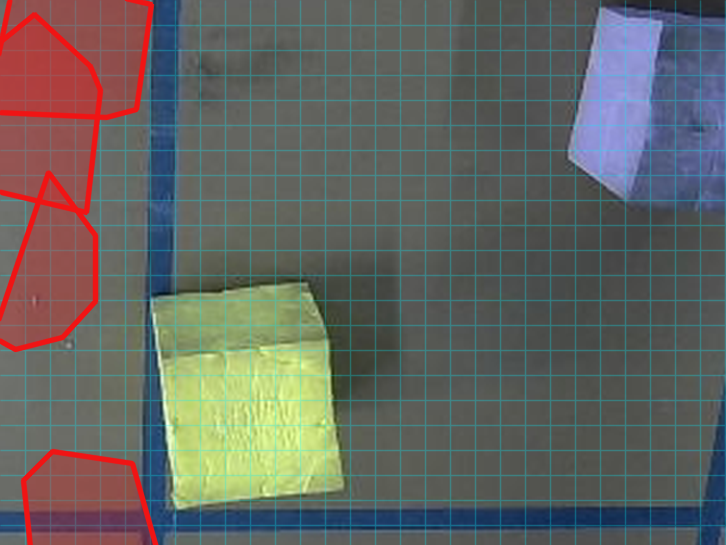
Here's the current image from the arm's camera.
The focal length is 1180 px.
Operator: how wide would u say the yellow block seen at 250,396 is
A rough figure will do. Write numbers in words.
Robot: six centimetres
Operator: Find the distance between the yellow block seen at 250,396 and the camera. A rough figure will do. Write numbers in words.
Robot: forty-one centimetres
